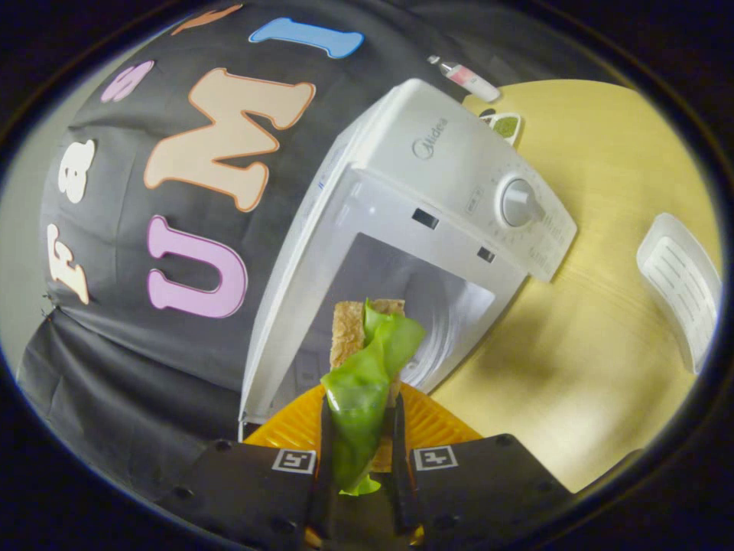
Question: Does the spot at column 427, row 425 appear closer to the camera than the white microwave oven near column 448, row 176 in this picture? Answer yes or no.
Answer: Yes.

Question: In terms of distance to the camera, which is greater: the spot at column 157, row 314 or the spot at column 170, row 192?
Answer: The spot at column 157, row 314.

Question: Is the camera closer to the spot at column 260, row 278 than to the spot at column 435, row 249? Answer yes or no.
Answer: No.

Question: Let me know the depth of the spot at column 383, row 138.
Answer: 12.0 cm.

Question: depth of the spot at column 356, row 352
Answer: 11.2 cm.

